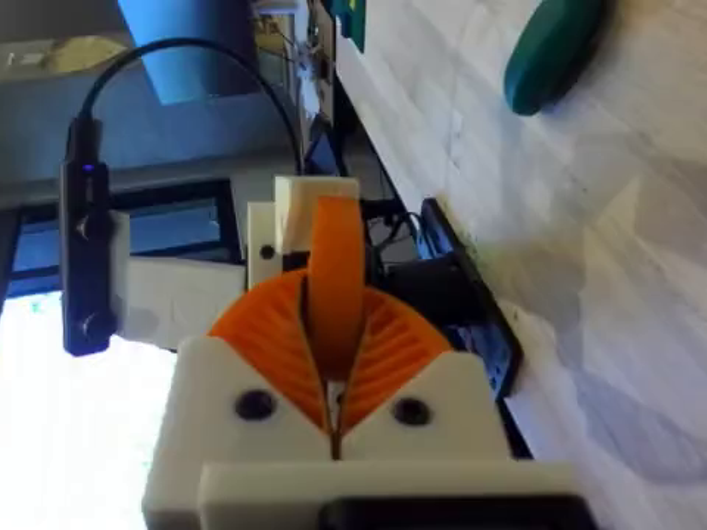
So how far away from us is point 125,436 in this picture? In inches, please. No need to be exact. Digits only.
109

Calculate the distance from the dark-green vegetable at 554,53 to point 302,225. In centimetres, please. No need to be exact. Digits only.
16

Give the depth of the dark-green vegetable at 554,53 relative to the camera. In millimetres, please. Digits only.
285

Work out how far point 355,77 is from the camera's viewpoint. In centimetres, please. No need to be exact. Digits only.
85

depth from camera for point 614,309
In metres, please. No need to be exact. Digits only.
0.31

